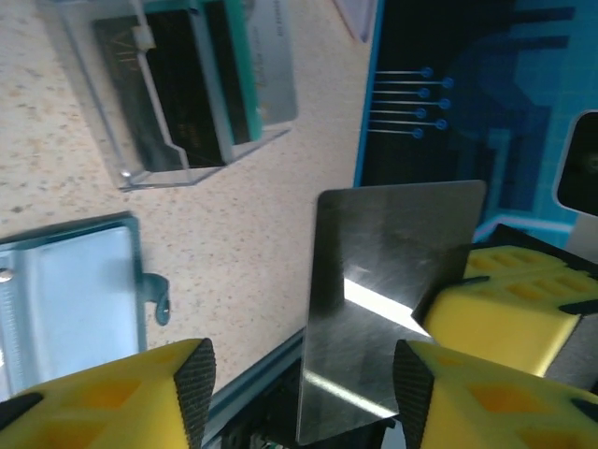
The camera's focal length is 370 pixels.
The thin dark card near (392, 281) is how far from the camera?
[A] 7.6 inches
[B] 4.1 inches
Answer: B
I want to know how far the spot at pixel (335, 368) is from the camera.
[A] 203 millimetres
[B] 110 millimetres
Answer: B
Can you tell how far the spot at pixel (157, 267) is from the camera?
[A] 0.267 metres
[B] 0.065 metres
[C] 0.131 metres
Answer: A
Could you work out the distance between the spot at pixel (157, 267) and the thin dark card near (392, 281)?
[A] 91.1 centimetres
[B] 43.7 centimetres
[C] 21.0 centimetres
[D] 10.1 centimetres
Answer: C
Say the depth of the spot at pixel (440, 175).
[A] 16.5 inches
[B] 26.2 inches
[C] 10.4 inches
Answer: B
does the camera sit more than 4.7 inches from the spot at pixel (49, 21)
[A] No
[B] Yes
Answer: B
